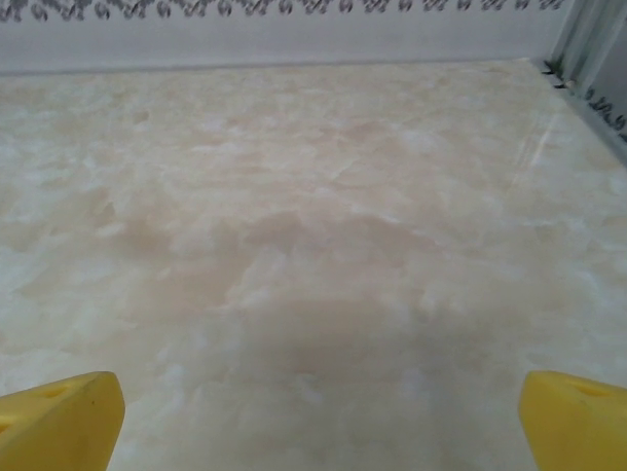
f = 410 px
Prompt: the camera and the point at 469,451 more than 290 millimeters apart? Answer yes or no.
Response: No.

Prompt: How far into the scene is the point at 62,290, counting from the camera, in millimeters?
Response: Its depth is about 225 millimeters.

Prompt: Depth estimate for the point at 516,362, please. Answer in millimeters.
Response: 193 millimeters from the camera.

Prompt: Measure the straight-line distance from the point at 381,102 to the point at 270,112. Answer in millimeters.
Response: Around 98 millimeters, point to point.

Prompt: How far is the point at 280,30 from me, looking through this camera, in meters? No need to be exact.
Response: That's 0.41 meters.

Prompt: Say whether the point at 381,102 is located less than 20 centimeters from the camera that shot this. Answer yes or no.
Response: No.

